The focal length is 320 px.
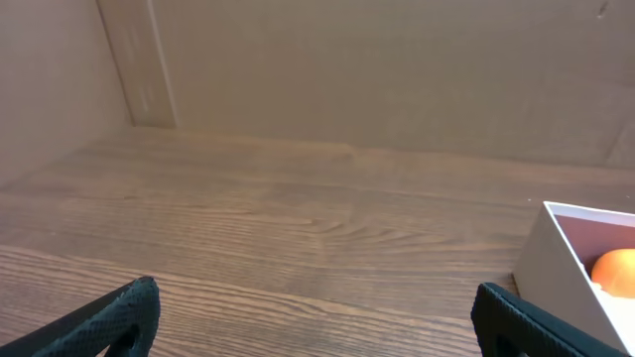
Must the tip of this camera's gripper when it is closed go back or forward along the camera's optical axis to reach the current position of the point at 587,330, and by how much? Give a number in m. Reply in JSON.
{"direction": "forward", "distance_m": 0.109}

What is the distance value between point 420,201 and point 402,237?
0.292 feet

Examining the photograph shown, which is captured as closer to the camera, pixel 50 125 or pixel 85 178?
pixel 85 178

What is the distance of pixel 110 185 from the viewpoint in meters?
0.48

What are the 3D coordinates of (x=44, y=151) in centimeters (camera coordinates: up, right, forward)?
(4.7, -45.6, 53.0)

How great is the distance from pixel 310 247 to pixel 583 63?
0.50m

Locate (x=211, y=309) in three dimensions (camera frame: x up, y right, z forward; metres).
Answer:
(-0.120, -0.099, 0.296)

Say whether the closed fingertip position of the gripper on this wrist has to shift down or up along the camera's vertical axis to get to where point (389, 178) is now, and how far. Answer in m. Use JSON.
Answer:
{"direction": "up", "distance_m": 0.036}

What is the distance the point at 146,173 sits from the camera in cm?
51.6

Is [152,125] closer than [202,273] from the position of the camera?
No

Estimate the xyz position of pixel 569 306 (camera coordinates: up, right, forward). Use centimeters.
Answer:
(-9.1, 18.0, 22.9)

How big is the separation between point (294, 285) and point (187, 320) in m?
0.10

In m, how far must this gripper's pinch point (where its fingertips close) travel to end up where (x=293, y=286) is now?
0.24

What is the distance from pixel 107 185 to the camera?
18.92 inches

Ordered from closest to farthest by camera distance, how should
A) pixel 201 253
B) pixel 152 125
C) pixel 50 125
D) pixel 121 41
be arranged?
pixel 201 253
pixel 50 125
pixel 121 41
pixel 152 125

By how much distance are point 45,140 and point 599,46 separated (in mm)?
884

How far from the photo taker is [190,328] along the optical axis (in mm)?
279

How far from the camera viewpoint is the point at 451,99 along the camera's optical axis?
550 mm

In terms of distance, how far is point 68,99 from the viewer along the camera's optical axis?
21.90 inches

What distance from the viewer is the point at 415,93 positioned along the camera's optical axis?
0.56 metres

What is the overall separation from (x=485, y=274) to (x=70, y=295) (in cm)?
41.7

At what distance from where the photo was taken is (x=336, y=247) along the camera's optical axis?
373 mm

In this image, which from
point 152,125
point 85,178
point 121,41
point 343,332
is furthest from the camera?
point 152,125

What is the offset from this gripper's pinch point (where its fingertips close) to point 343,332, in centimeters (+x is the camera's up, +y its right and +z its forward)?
(-9.9, 2.3, 18.3)

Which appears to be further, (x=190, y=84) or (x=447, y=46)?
(x=190, y=84)

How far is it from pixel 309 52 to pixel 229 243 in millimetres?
354

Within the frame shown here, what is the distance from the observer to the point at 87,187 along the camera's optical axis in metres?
0.47
